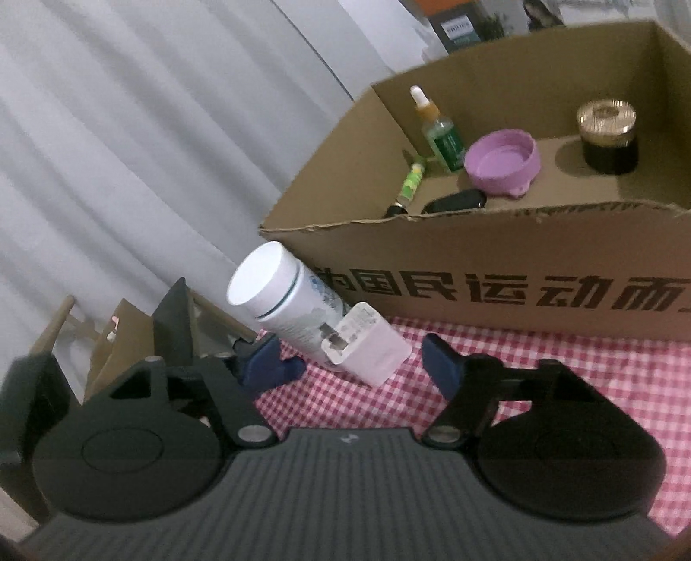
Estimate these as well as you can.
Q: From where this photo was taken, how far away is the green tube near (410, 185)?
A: The distance from the camera to the green tube near (410, 185) is 0.339 metres.
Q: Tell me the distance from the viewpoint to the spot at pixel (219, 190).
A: From the viewpoint of this photo, the spot at pixel (219, 190) is 1.070 metres away.
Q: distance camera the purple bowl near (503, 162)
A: In camera coordinates, the purple bowl near (503, 162) has a depth of 0.289 metres.
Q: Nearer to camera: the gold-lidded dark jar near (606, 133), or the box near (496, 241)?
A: For the gold-lidded dark jar near (606, 133) versus the box near (496, 241), closer to the camera is the box.
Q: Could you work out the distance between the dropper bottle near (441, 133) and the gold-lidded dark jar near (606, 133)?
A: The vector from the dropper bottle near (441, 133) to the gold-lidded dark jar near (606, 133) has a length of 0.164 metres.
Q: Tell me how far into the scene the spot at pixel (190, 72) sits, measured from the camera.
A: Measured from the camera, the spot at pixel (190, 72) is 0.899 metres away.
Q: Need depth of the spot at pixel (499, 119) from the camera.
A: The depth at the spot at pixel (499, 119) is 0.280 metres.
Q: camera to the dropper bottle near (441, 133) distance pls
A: The dropper bottle near (441, 133) appears at a camera distance of 0.292 metres.
